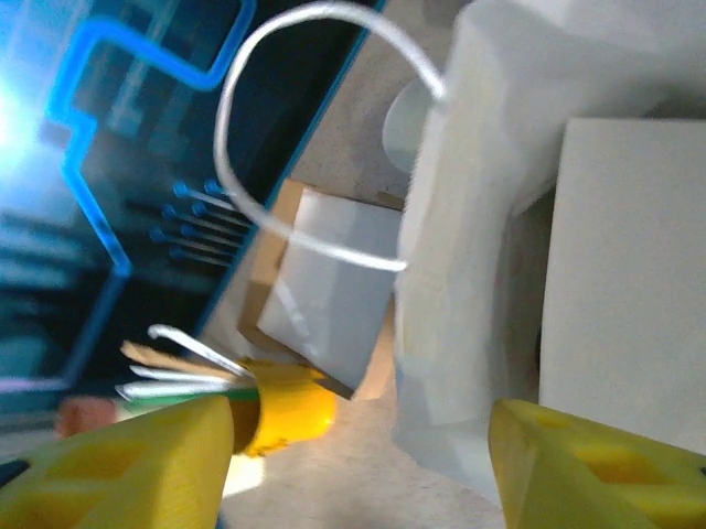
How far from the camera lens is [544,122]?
0.876ft

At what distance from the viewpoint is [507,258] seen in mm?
315

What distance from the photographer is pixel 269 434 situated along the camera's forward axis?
1.430ft

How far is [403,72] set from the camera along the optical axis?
545 mm

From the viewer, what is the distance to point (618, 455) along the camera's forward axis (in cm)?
7.0

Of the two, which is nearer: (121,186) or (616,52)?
(616,52)

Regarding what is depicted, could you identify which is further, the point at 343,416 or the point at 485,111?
the point at 343,416

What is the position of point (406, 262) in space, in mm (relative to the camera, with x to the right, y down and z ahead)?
(23, 0, 185)

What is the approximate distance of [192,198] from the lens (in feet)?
1.947

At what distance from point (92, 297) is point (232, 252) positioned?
204 millimetres

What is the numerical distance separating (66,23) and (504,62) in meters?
0.428

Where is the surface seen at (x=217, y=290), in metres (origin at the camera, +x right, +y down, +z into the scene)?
(-0.222, 0.044, 0.704)

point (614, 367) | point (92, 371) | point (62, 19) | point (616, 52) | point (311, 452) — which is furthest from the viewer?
point (92, 371)

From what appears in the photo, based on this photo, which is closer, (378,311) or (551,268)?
(551,268)

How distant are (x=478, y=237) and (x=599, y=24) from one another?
0.396 feet

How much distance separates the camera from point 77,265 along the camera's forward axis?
543 millimetres

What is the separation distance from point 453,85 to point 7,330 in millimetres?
609

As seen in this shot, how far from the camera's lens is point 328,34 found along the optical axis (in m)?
0.588

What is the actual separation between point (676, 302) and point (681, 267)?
0.82 inches

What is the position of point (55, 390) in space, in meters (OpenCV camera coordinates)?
(-0.433, 0.185, 0.618)

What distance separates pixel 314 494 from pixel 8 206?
1.560 ft

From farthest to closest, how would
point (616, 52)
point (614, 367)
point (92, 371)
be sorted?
point (92, 371), point (614, 367), point (616, 52)

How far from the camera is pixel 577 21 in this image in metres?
0.187
